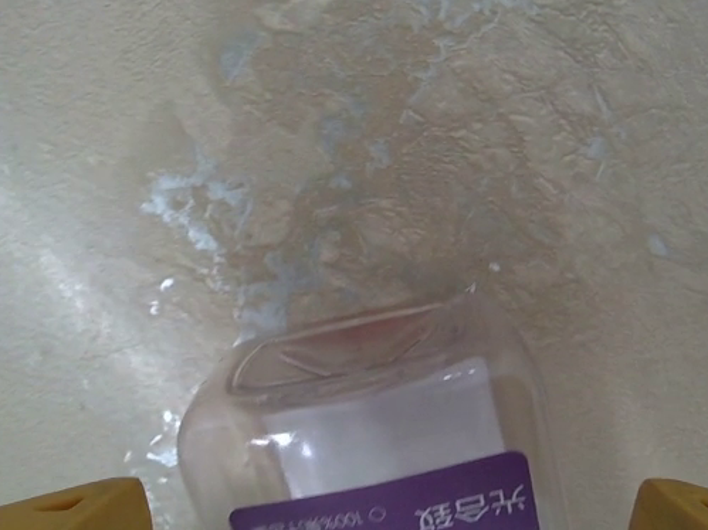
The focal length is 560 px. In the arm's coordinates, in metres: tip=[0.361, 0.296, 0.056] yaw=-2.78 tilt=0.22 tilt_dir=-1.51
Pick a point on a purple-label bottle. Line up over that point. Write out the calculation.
Purple-label bottle: at (389, 476)
Where the gripper would land: (389, 503)
Error right in the picture ≈ 0.001 m
Error up in the picture ≈ 0.005 m
Picture right, in the arm's axes = (cos(yaw), sin(yaw)) = (cos(-2.78), sin(-2.78)) = (-0.935, -0.354)
Picture up, in the arm's axes = (-sin(yaw), cos(yaw)) = (0.354, -0.935)
Move = error right × picture right + error up × picture up = 0.001 × (-0.935, -0.354) + 0.005 × (0.354, -0.935) = (0.001, -0.005) m
New position = tip + move = (0.361, 0.296) + (0.001, -0.005) = (0.362, 0.291) m
Length of the move = √(0.001² + (-0.005)²) = 0.005 m
Lined up to begin with (within 0.02 m)? 0.005 < 0.02, so yes
